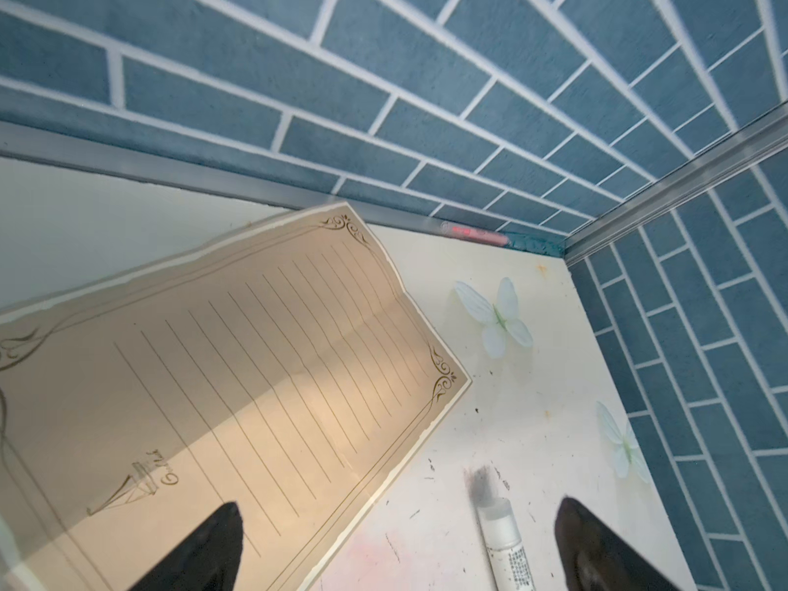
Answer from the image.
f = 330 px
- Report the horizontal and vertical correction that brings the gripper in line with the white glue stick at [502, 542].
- Right: 7.7 cm and down: 14.6 cm
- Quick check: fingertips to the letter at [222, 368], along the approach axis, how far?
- 10.0 cm
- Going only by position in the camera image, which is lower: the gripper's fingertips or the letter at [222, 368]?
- The gripper's fingertips
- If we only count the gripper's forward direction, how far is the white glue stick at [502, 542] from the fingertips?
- 8.2 cm
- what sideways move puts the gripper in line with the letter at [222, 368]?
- Left: 9.8 cm
